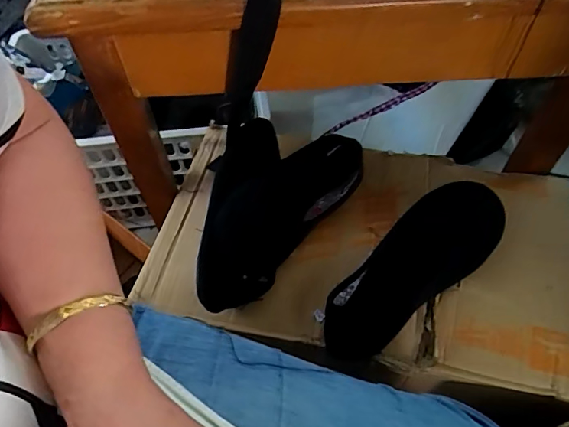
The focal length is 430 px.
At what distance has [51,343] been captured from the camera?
9.60 inches

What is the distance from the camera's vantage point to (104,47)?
1.397 feet

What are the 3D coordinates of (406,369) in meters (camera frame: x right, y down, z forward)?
(0.140, 0.179, 0.499)

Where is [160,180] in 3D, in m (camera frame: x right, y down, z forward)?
(-0.171, -0.046, 0.602)

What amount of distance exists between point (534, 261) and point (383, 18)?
34.9cm

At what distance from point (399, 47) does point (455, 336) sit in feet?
1.06

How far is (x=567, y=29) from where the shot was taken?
438 millimetres

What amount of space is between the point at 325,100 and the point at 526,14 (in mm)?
646

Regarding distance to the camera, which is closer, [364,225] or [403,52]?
[403,52]

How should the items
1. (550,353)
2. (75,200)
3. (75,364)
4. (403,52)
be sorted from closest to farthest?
(75,364) < (75,200) < (403,52) < (550,353)

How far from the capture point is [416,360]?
500 mm

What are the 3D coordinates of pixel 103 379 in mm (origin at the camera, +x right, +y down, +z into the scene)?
(-95, 87, 228)

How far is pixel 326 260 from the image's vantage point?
1.769 ft

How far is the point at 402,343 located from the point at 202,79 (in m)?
0.37

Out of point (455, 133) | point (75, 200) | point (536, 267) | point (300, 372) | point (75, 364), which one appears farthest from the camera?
point (455, 133)

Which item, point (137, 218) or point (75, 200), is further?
point (137, 218)

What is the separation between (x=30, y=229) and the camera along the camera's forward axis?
0.25m

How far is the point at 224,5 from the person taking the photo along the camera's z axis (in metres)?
0.38

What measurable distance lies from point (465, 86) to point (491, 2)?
52.2 cm

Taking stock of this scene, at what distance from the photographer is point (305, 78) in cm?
45.8

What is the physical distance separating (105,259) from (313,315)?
30.3 cm

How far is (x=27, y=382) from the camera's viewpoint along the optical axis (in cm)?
24.5

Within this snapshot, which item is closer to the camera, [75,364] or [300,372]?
[75,364]
